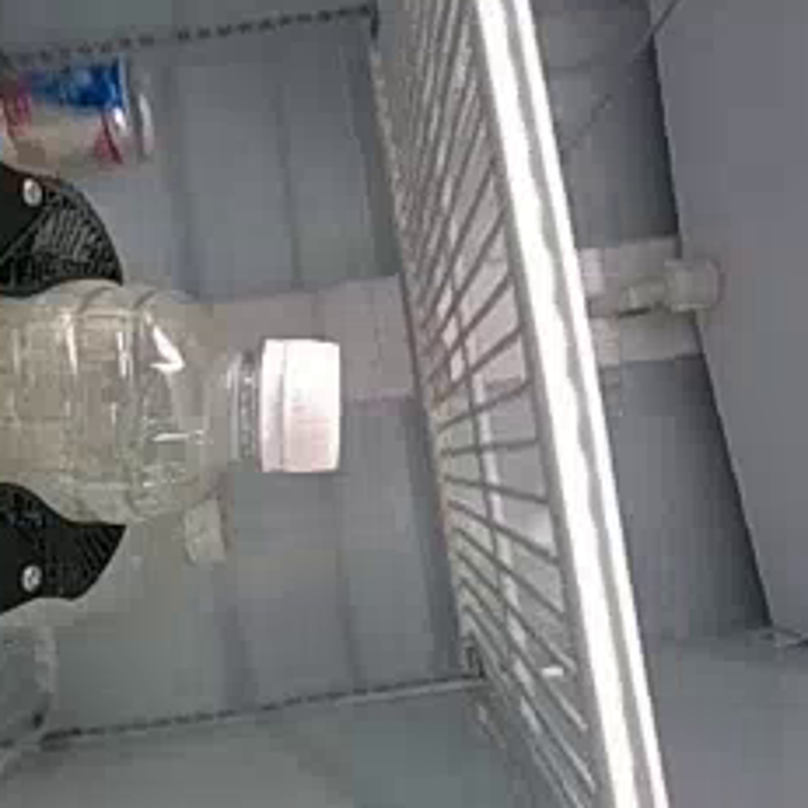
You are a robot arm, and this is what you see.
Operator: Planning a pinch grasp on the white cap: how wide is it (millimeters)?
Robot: 17 mm
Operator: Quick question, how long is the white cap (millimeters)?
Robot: 28 mm
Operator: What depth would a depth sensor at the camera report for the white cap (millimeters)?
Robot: 159 mm
